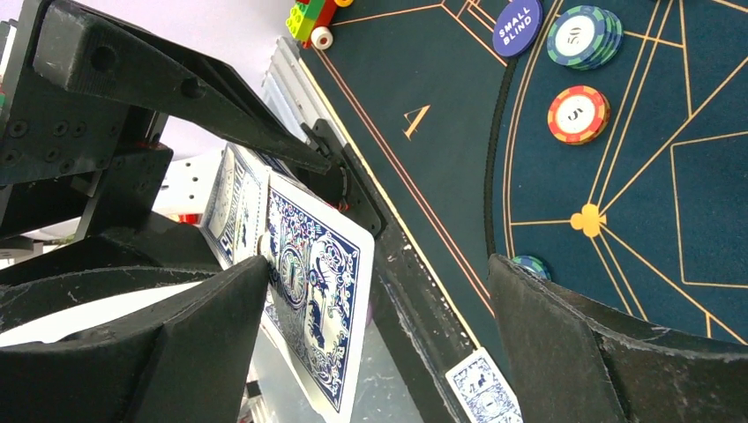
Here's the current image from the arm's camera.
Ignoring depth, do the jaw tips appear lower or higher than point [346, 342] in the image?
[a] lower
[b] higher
b
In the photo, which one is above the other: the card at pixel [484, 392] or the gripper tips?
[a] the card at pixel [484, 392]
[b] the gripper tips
b
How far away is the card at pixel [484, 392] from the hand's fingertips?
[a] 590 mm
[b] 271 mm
b
